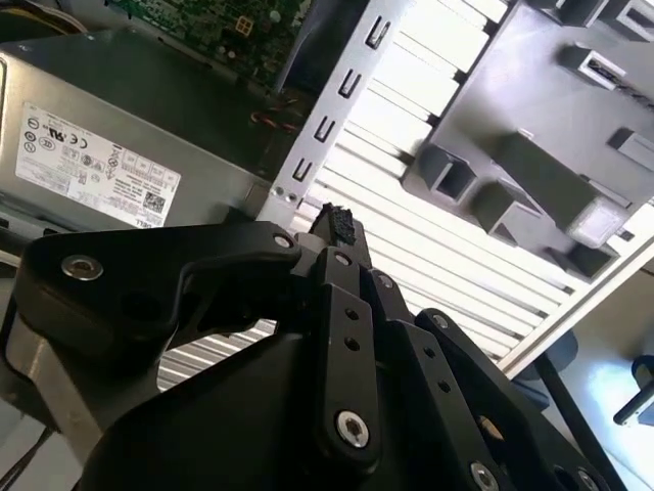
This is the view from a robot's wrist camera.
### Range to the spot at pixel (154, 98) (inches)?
9

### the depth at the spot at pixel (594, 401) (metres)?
1.80

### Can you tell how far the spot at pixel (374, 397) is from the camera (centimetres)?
7

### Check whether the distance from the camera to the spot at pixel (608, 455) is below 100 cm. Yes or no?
No

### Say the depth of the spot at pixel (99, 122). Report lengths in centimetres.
20

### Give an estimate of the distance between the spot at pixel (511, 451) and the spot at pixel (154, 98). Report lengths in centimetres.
23

